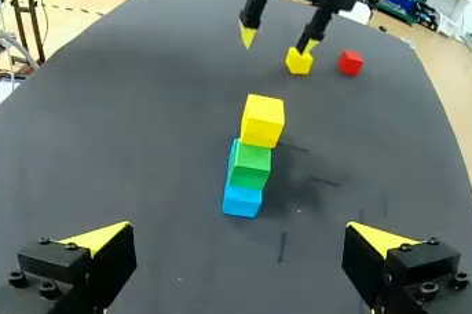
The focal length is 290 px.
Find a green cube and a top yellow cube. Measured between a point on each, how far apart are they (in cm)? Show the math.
Green cube: at (248, 161), depth ≈ 23.3 cm
Top yellow cube: at (263, 113), depth ≈ 23.1 cm
Offset across the image ≈ 4.0 cm
Depth offset = 23.3 − 23.1 = 0.2 cm
Total distance = √(offset across the image² + depth offset²) = √(4.0² + 0.2²) = 4.0 cm
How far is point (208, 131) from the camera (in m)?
0.33
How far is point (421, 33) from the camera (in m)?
2.94
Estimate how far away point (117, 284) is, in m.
0.08
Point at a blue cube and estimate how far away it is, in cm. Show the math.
Location: (242, 203)
Opposite edges: (224, 198), (259, 205)
Apparent size = √((259 − 224)² + (205 − 198)²) = 36 px
Physical size ≈ 3.1 cm
Distance from the camera = focal length × physical size ÷ apparent size = 290 × 3.1 ÷ 36 = 25.0 cm
